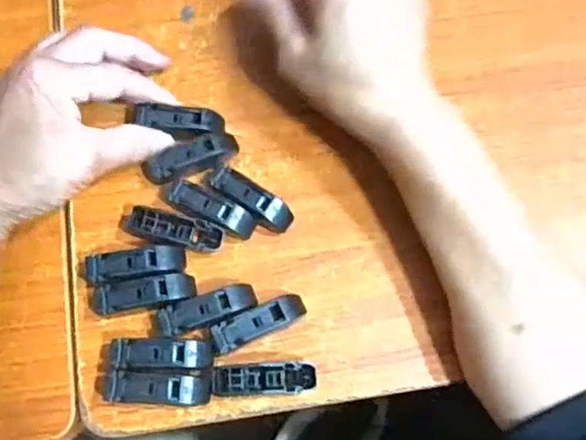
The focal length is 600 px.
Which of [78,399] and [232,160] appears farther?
[232,160]

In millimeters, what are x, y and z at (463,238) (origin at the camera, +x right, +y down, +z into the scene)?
(88, 10, 317)

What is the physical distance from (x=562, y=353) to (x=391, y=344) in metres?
0.088

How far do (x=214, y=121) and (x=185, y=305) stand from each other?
0.398ft

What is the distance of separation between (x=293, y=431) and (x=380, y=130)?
260mm

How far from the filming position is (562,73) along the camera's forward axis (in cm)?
41.3

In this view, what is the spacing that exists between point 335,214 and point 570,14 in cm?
22.5

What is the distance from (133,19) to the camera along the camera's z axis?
1.336ft

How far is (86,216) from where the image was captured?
1.176 feet

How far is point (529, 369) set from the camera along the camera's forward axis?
11.89 inches

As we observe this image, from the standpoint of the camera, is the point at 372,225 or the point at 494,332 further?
the point at 372,225

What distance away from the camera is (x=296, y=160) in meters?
0.381

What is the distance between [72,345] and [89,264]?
4.7 cm

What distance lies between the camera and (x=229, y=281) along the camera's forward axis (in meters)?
0.351

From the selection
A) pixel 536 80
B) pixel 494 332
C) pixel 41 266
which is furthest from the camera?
pixel 536 80

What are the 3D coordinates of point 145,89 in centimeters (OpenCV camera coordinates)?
(-8.8, -7.8, 35.5)

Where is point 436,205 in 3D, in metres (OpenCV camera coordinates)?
(0.076, -0.007, 0.323)

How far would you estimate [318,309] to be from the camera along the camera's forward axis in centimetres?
35.0

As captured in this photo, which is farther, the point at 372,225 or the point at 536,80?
the point at 536,80

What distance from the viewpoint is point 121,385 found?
1.032ft

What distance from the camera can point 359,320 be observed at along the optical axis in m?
0.350

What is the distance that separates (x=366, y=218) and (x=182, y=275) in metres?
0.116

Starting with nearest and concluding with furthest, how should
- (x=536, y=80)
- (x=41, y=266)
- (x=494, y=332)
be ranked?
(x=494, y=332), (x=41, y=266), (x=536, y=80)
